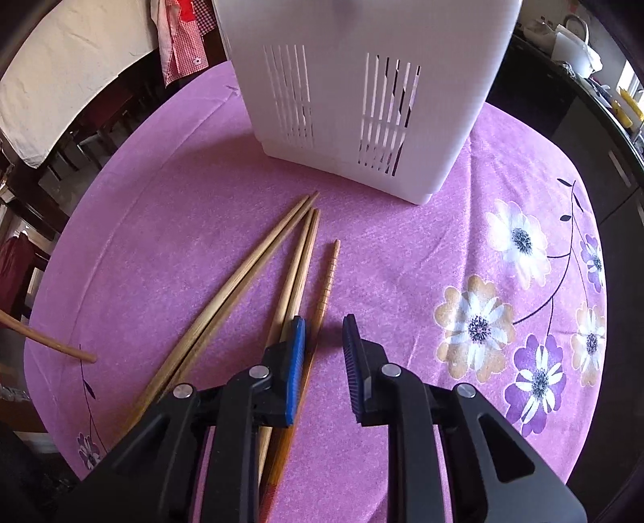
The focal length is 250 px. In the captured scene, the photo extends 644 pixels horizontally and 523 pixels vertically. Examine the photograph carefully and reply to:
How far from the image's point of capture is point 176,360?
4.82 inches

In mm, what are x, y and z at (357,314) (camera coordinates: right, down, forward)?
(20, 26, 131)

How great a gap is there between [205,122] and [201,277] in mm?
178

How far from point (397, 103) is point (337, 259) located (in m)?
0.09

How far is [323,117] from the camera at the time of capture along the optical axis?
0.12 meters

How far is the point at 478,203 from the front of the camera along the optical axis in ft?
0.51

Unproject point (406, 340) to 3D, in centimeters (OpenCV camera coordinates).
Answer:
(4.7, 4.1, 12.4)

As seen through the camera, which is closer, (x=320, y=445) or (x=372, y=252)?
(x=320, y=445)

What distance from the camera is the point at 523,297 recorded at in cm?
12.7

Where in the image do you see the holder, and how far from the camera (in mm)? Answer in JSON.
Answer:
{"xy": [362, 93], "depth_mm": 96}

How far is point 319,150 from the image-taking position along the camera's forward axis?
5.84 inches

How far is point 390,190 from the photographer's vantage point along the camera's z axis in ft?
0.50

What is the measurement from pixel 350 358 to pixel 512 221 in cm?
16.8

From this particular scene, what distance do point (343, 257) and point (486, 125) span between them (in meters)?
0.23

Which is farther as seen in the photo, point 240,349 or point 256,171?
point 256,171

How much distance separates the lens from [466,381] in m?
0.11

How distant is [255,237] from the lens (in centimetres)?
15.2

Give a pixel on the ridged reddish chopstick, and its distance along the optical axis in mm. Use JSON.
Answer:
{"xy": [326, 281], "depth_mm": 139}
